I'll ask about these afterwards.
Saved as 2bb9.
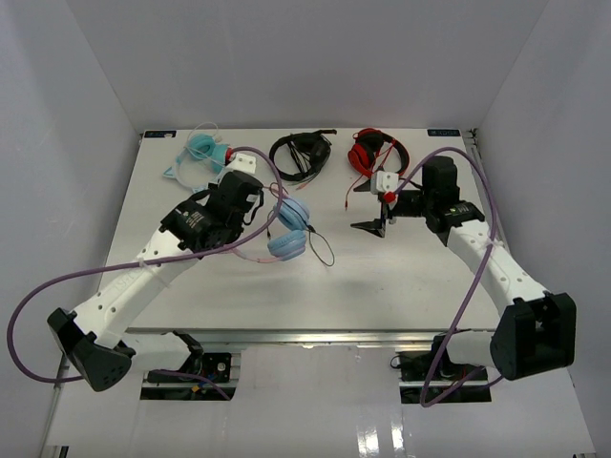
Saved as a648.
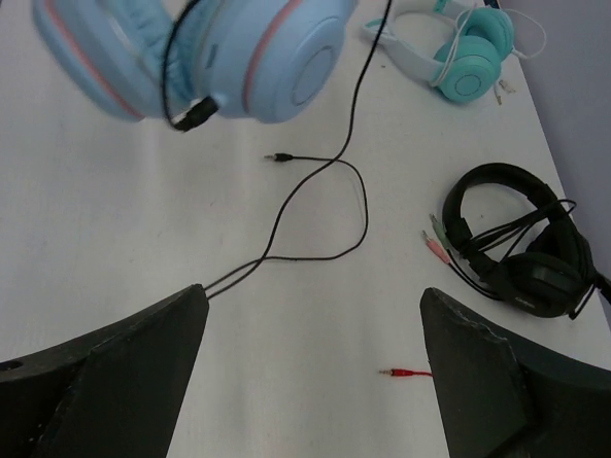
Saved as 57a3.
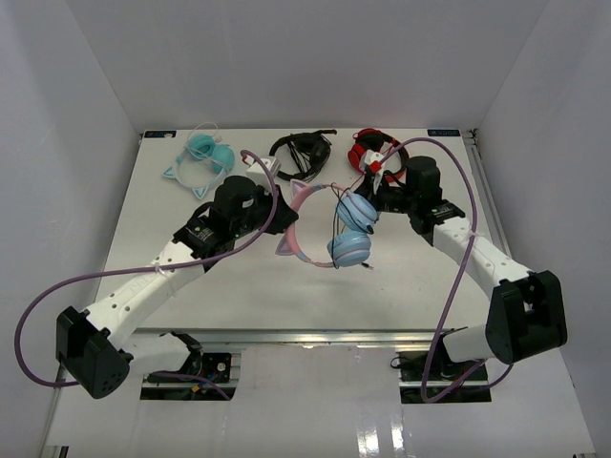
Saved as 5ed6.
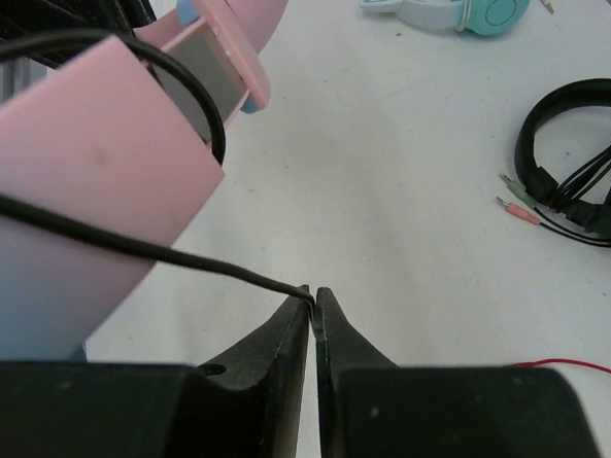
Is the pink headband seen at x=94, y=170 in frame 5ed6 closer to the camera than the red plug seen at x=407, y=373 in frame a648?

Yep

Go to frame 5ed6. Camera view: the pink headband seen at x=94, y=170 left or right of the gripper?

left

